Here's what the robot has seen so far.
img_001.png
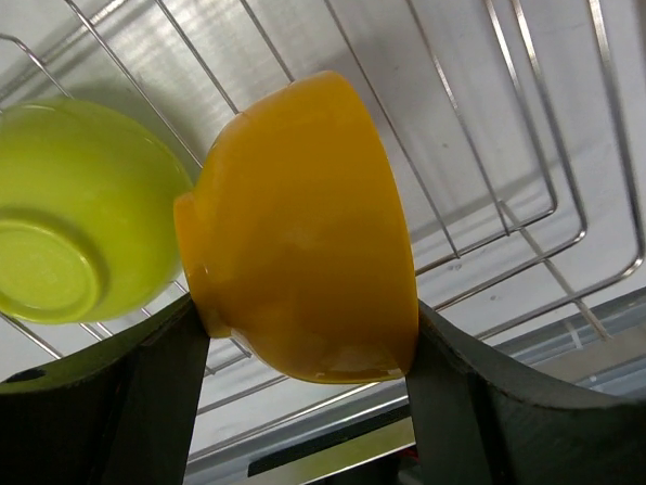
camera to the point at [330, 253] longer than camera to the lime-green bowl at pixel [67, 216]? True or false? false
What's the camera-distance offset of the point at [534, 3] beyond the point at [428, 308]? 75 mm
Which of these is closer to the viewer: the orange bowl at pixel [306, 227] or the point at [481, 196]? the orange bowl at pixel [306, 227]
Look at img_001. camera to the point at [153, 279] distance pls 195 mm
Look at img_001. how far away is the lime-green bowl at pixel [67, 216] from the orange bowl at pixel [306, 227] 110 mm
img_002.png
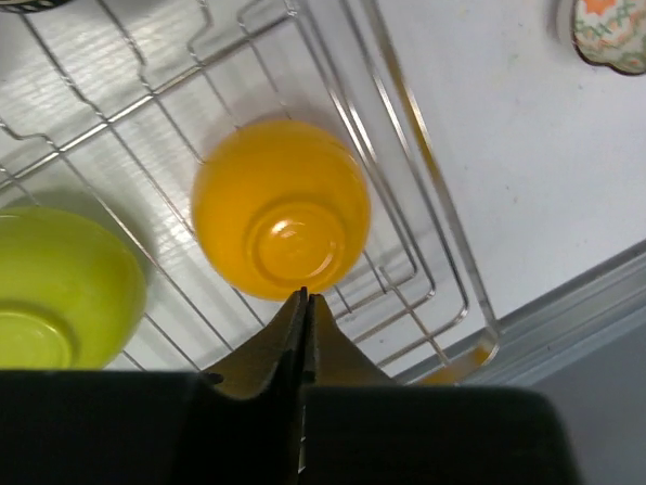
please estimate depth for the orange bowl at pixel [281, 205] 211 mm
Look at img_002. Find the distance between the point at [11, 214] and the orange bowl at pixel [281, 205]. 146 mm
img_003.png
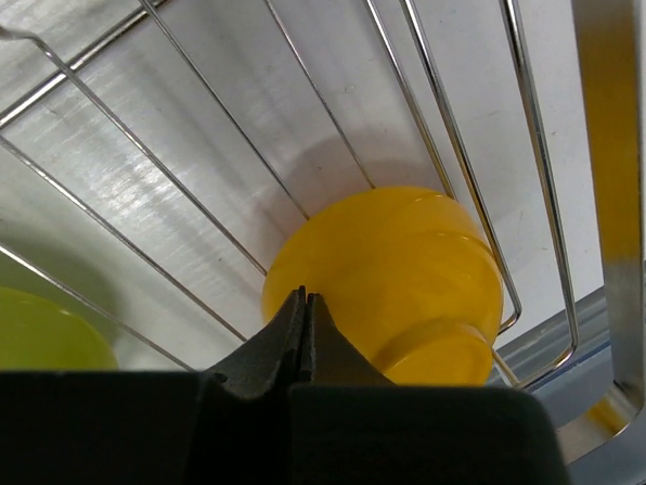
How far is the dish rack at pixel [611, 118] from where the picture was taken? 86 mm
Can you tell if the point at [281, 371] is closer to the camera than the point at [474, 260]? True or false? true
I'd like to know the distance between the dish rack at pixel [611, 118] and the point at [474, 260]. 83 mm
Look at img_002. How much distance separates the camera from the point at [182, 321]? 319 mm
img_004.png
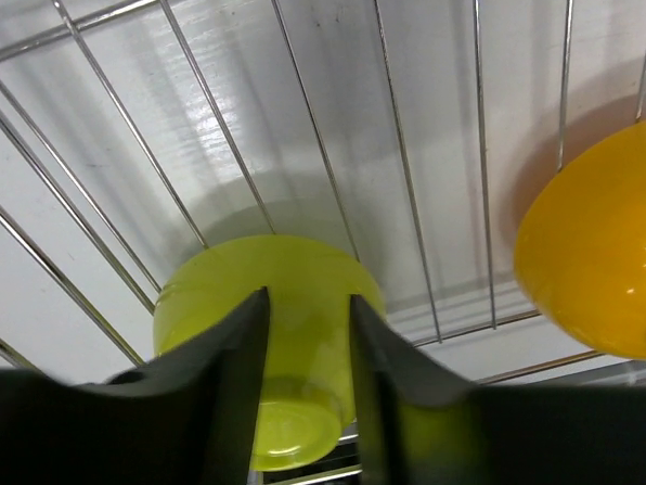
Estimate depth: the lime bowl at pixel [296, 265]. 169 mm
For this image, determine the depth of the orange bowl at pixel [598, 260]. 154 mm
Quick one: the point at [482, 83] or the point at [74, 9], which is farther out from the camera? the point at [482, 83]
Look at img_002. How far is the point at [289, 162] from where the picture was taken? 214 mm
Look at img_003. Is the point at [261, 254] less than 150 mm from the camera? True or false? false
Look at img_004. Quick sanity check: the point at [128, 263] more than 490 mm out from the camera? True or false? false
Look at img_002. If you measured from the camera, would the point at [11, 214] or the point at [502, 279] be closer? the point at [11, 214]
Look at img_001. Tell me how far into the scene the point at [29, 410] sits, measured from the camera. 55 mm
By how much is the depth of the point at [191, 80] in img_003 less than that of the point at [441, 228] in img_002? 177 mm
